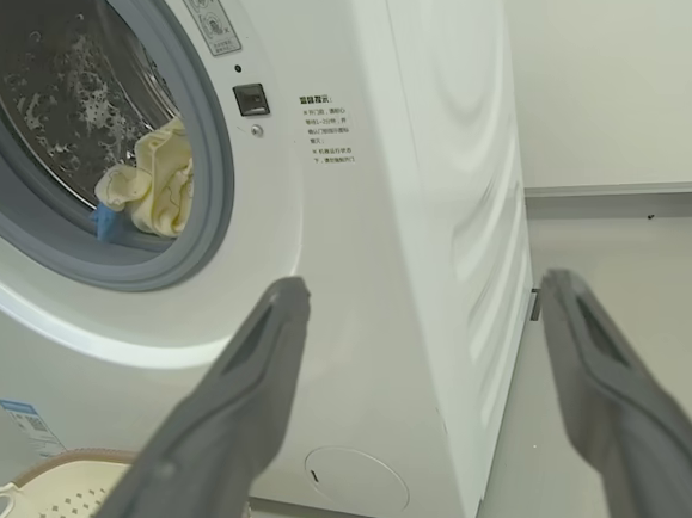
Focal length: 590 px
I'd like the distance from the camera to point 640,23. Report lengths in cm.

Its depth is about 82.7 cm.

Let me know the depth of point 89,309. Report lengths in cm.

I'd say 63.3 cm.

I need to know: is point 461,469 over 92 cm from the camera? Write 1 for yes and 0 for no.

0

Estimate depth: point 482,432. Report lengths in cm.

Approximately 60.8 cm.

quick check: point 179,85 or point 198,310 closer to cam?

point 179,85

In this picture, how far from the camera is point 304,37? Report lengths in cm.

The camera is 35.0 cm from point 304,37.

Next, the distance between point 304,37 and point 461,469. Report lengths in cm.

approx 40.2 cm

